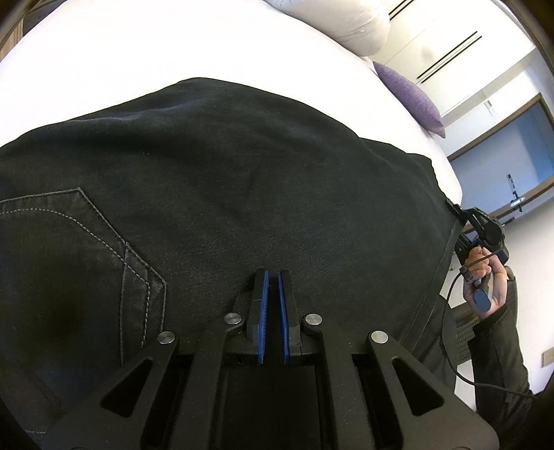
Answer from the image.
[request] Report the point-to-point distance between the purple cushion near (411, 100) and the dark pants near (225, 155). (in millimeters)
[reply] Roughly 917 millimeters
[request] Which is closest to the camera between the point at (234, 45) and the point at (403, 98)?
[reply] The point at (234, 45)
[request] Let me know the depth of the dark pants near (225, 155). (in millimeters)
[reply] Roughly 139 millimeters
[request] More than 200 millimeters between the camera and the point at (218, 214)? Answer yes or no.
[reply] No
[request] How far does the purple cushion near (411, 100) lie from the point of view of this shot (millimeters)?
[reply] Roughly 639 millimeters
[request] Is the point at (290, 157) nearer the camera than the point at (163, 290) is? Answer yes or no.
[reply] No
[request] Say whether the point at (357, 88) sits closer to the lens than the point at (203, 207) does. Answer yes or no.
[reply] No
